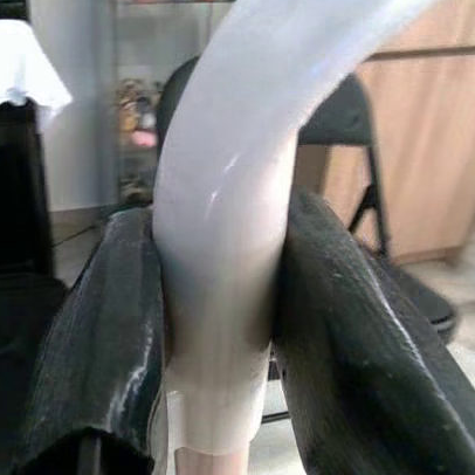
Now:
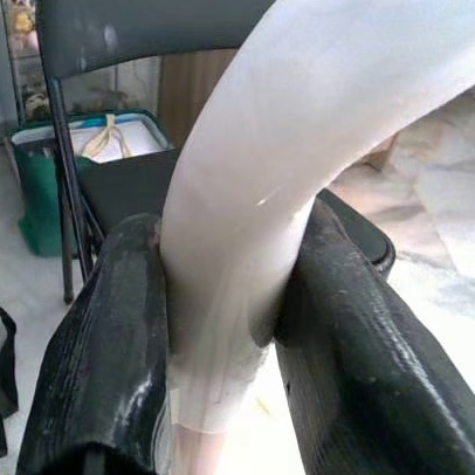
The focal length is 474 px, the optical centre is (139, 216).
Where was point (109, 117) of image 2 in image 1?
hidden
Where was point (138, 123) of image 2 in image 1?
hidden
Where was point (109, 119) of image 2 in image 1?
hidden
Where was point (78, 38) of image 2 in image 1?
hidden
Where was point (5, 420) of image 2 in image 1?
hidden
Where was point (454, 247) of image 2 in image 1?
out of view
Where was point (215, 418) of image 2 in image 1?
on the gripper
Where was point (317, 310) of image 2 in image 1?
on the gripper
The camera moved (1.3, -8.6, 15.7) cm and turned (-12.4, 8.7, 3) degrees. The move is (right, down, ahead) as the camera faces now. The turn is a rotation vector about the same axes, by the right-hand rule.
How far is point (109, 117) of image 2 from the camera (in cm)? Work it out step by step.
In image 1: hidden, so can't triangulate
Estimated depth ≈ 118.0 cm
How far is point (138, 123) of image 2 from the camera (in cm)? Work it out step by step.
In image 1: hidden, so can't triangulate
Estimated depth ≈ 120.5 cm
